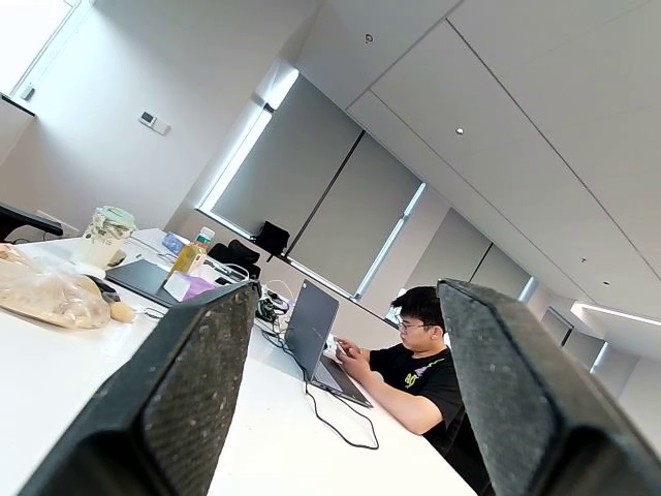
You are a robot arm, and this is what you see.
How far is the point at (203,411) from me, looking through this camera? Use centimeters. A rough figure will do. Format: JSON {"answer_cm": 7}
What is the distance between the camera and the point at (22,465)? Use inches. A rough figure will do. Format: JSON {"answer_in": 10}
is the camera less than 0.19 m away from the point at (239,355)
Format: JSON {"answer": true}
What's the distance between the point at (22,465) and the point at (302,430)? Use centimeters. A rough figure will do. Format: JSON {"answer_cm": 42}
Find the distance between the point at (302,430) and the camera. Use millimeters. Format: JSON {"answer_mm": 594}
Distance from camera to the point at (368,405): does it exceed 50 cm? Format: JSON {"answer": true}
